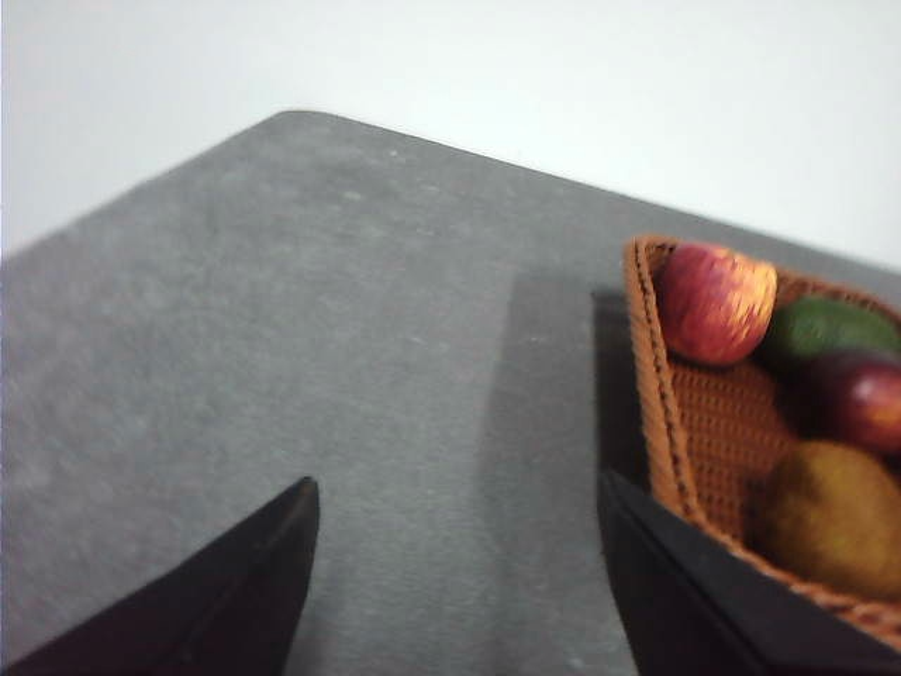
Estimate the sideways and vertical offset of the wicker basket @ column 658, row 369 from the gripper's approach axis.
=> right: 9.2 cm, then down: 4.8 cm
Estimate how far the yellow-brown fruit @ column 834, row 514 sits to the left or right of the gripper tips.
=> right: 14.8 cm
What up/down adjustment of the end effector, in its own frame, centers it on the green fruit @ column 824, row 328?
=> down: 5.9 cm
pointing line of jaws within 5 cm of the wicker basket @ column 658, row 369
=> no
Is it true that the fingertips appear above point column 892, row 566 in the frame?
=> yes
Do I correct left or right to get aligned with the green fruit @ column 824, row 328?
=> right
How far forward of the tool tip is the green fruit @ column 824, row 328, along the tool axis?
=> 25.9 cm
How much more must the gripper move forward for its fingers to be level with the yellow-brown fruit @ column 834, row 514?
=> 11.0 cm
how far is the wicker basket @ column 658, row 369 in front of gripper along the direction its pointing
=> 17.2 cm
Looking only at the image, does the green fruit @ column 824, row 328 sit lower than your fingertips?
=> no
